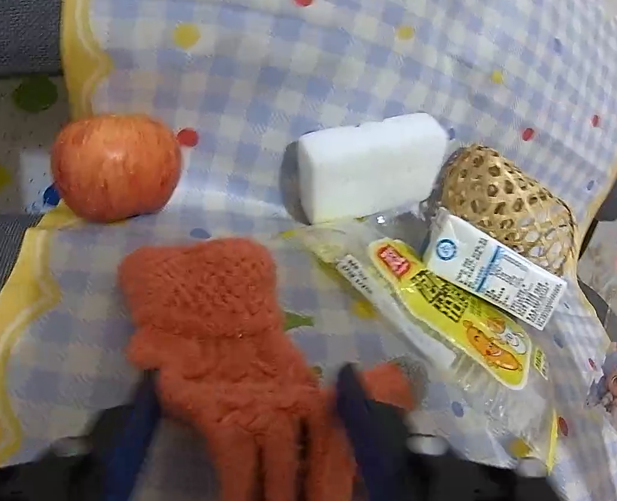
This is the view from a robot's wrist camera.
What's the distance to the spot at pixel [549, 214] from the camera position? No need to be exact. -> 272 millimetres.
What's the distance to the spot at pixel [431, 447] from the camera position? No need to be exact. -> 73 millimetres.
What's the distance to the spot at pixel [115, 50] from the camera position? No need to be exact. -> 166 millimetres.
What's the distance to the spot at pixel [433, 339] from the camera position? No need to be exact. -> 182 millimetres.
